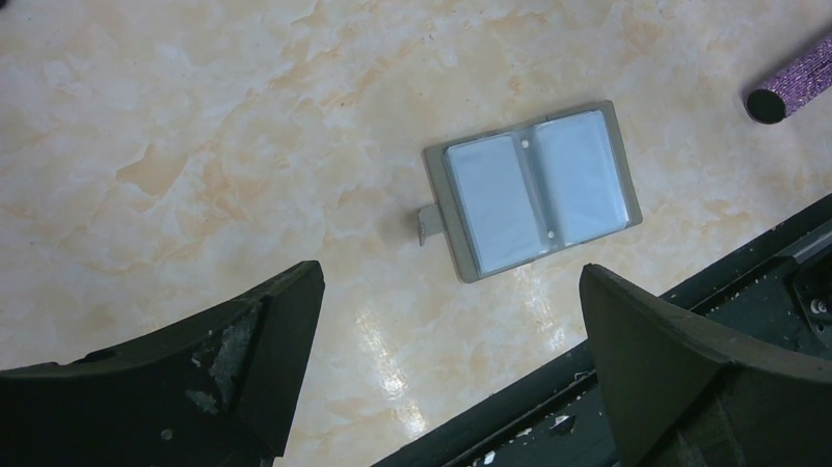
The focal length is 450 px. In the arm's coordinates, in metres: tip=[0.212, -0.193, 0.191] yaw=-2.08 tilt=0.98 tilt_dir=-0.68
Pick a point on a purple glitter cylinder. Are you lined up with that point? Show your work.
Purple glitter cylinder: at (821, 60)
Spot straight below the gripper: (385, 266)
Gap right in the picture ≈ 0.372 m
Gap up in the picture ≈ 0.178 m
Picture right, in the arm's axes = (cos(yaw), sin(yaw)) = (cos(-2.08), sin(-2.08)) = (-0.487, -0.873)
Picture up, in the arm's axes = (-sin(yaw), cos(yaw)) = (0.873, -0.487)
Move = gap right × picture right + gap up × picture up = 0.372 × (-0.487, -0.873) + 0.178 × (0.873, -0.487) = (-0.026, -0.411) m
Goal = tip + move = (0.212, -0.193) + (-0.026, -0.411) = (0.186, -0.604) m
Length of the move = √((-0.026)² + (-0.411)²) = 0.412 m
Lined up (within 0.02 m)? 0.412 ≥ 0.02, so no
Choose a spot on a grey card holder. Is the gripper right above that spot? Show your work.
Grey card holder: at (532, 190)
Spot straight below the gripper: (385, 266)
Gap right in the picture ≈ 0.109 m
Gap up in the picture ≈ 0.057 m
Picture right, in the arm's axes = (cos(yaw), sin(yaw)) = (cos(-2.08), sin(-2.08)) = (-0.487, -0.873)
Picture up, in the arm's axes = (-sin(yaw), cos(yaw)) = (0.873, -0.487)
Move = gap right × picture right + gap up × picture up = 0.109 × (-0.487, -0.873) + 0.057 × (0.873, -0.487) = (-0.003, -0.123) m
Goal = tip + move = (0.212, -0.193) + (-0.003, -0.123) = (0.209, -0.316) m
Length of the move = √((-0.003)² + (-0.123)²) = 0.123 m
Lined up (within 0.02 m)? 0.123 ≥ 0.02, so no
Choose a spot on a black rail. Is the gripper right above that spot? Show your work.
Black rail: at (713, 286)
Spot straight below the gripper: (385, 266)
Gap right in the picture ≈ 0.291 m
Gap up in the picture ≈ -0.019 m
Picture right, in the arm's axes = (cos(yaw), sin(yaw)) = (cos(-2.08), sin(-2.08)) = (-0.487, -0.873)
Picture up, in the arm's axes = (-sin(yaw), cos(yaw)) = (0.873, -0.487)
Move = gap right × picture right + gap up × picture up = 0.291 × (-0.487, -0.873) + (-0.019) × (0.873, -0.487) = (-0.158, -0.245) m
Goal = tip + move = (0.212, -0.193) + (-0.158, -0.245) = (0.054, -0.438) m
Length of the move = √((-0.158)² + (-0.245)²) = 0.292 m
Lined up (within 0.02 m)? 0.292 ≥ 0.02, so no
